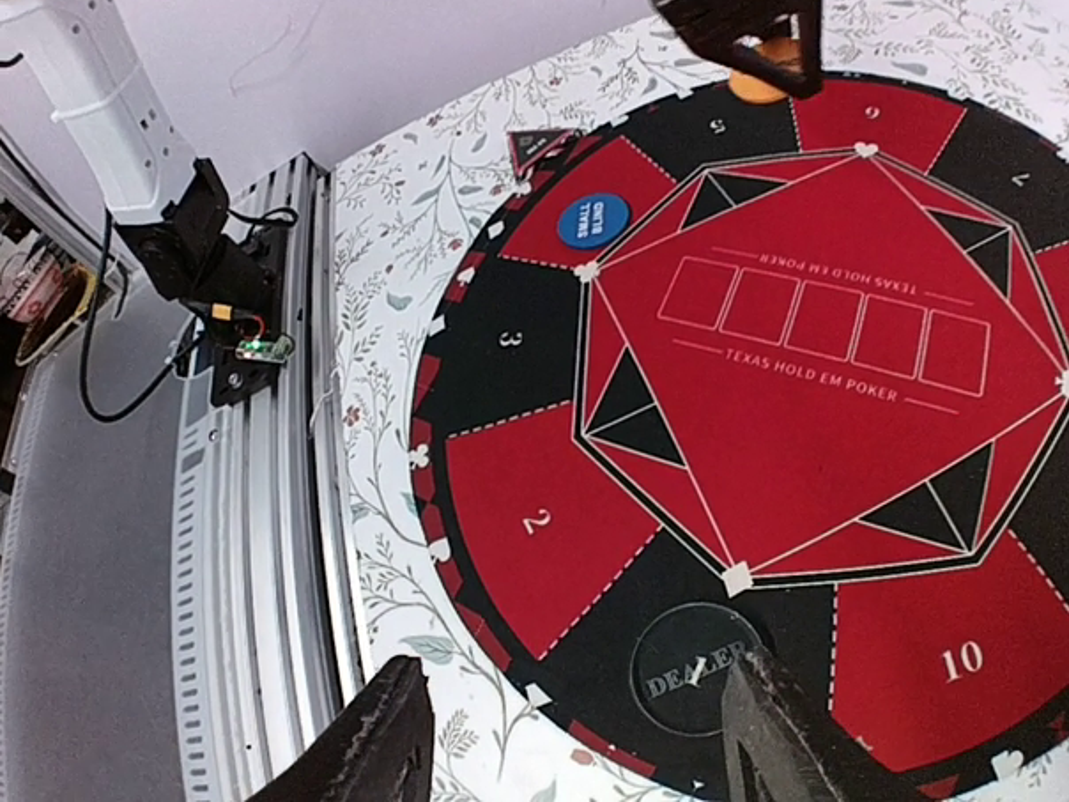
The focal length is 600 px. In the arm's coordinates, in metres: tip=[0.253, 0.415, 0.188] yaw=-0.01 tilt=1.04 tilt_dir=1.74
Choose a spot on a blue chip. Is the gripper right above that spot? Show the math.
Blue chip: at (595, 218)
Spot straight below the gripper: (696, 697)
Error right in the image ≈ -0.032 m
Error up in the image ≈ 0.291 m
Image right, in the arm's axes = (cos(yaw), sin(yaw)) = (cos(-0.01), sin(-0.01)) = (1.000, -0.010)
Image up, in the arm's axes = (-sin(yaw), cos(yaw)) = (0.010, 1.000)
Move = error right × image right + error up × image up = -0.032 × (1.000, -0.010) + 0.291 × (0.010, 1.000) = (-0.029, 0.291) m
Target = tip + move = (0.253, 0.415) + (-0.029, 0.291) = (0.224, 0.706) m
Length of the move = √((-0.029)² + 0.291²) = 0.292 m
Lined up (within 0.02 m)? 0.292 ≥ 0.02, so no
